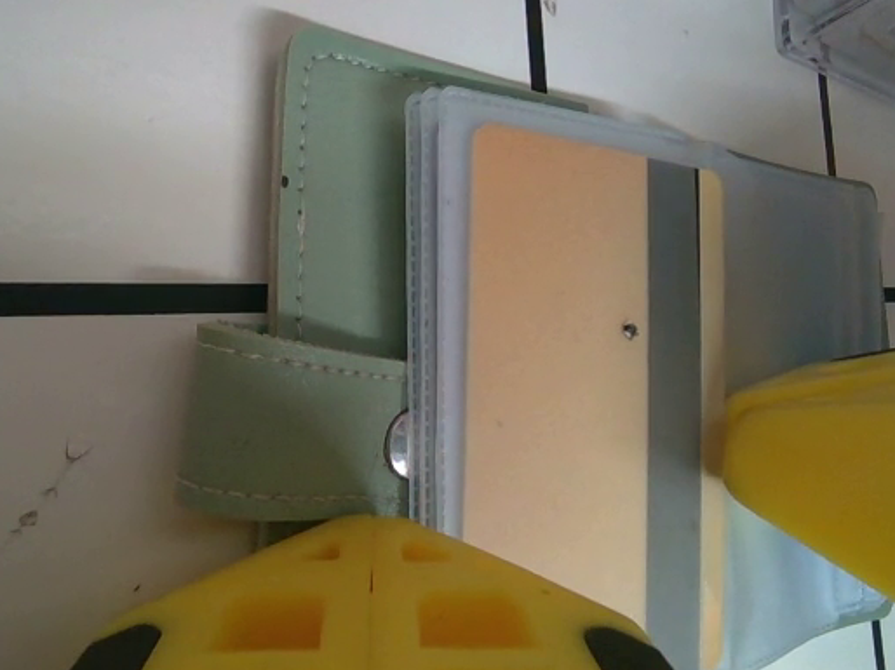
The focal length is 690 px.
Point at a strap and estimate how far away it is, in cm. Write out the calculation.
Location: (288, 420)
Opposite edges: (187, 414), (384, 441)
Apparent span = sqrt((384 - 187)**2 + (441 - 414)**2) = 199 px
Physical span ~ 2.5 cm
Depth = focal length * physical span / apparent span = 690 * 2.5 / 199 = 8.7 cm
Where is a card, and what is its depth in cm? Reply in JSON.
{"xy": [556, 366], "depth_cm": 10.3}
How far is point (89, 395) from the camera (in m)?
0.084
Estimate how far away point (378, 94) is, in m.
0.102
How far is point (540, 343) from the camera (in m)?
0.101
